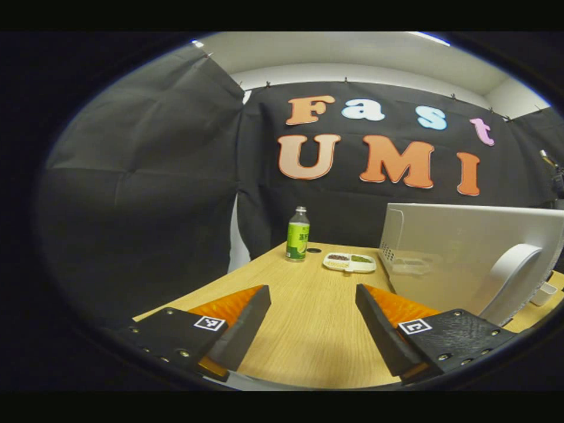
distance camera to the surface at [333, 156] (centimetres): 91.9
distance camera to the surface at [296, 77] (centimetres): 112.6
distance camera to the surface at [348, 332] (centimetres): 23.2
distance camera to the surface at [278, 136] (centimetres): 104.3
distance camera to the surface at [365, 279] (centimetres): 45.5
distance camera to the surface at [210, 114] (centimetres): 89.4
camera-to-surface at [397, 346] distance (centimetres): 5.2
